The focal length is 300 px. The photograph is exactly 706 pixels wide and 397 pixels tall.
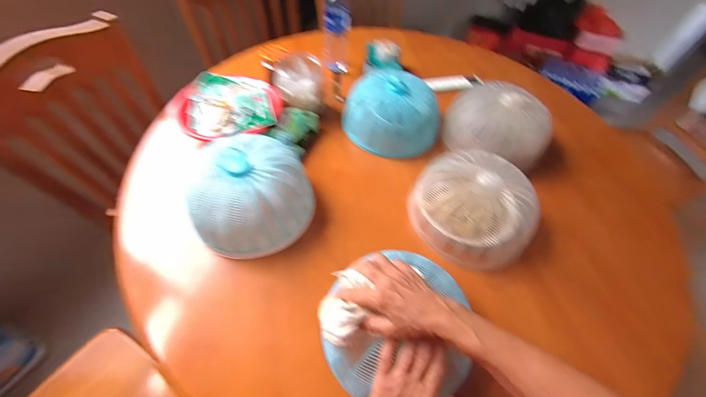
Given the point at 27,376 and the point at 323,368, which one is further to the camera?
the point at 27,376

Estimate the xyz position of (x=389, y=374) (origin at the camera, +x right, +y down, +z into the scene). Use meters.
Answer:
(0.046, 0.221, 0.379)

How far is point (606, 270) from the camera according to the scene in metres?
0.590

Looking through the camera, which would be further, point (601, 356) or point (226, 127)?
point (226, 127)

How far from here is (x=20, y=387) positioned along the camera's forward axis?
39.46 inches

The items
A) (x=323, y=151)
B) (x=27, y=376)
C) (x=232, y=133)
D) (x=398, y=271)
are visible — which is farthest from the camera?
(x=27, y=376)

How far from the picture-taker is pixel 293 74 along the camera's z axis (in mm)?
709

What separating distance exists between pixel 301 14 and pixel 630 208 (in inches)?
48.05

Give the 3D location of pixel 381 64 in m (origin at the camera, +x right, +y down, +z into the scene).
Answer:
(0.080, -0.375, 0.839)

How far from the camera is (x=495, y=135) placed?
0.673 metres

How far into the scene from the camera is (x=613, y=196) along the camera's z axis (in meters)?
0.654

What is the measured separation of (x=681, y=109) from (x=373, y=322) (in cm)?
161.4

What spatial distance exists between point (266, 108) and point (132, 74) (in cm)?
47.0

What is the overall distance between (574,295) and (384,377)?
16.47 inches

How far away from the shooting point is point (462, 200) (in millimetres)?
565

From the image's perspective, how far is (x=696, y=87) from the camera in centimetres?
118.1

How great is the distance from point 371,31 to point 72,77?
865 mm

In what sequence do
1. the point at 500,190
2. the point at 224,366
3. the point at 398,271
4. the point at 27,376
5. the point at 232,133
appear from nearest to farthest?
the point at 398,271
the point at 224,366
the point at 500,190
the point at 232,133
the point at 27,376

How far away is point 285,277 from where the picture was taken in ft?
1.799

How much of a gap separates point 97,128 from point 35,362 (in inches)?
35.14

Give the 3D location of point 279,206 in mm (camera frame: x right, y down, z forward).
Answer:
(-127, 13, 521)

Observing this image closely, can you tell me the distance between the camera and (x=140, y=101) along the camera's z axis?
0.884m

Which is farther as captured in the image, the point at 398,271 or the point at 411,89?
the point at 411,89
